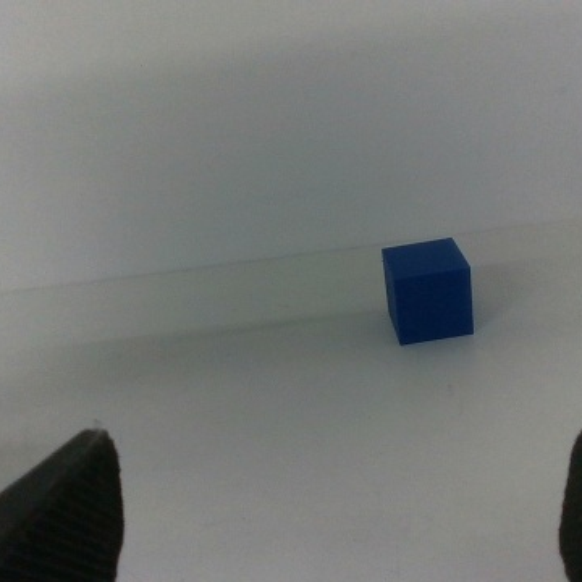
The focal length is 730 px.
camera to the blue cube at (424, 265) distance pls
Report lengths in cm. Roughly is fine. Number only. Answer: 47
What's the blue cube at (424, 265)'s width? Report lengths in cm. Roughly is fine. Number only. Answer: 5
